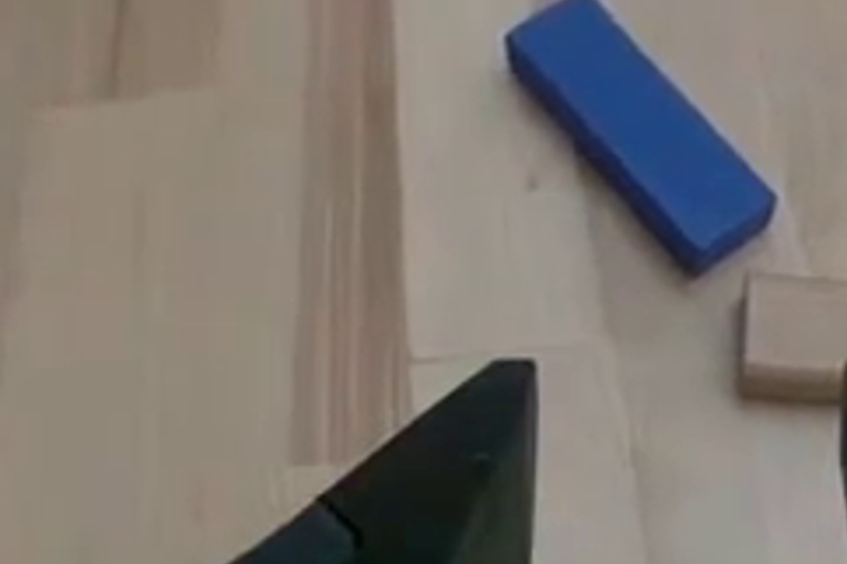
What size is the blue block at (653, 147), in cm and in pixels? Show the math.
Physical size ≈ 7.6 cm
Edges: (535, 16), (739, 242)
Size in the image = √((739 - 535)² + (242 - 16)²) = 304 px
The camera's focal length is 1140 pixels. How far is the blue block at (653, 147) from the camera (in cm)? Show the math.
Distance = focal length · physical size / size in the image = 1140 · 7.6 / 304 = 28.5 cm
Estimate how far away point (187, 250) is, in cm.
27.3
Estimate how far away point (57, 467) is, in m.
0.25
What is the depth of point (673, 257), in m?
0.27
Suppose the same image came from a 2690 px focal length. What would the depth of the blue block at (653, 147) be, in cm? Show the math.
Distance = focal length · physical size / size in the image = 2690 · 7.6 / 304 = 67.2 cm
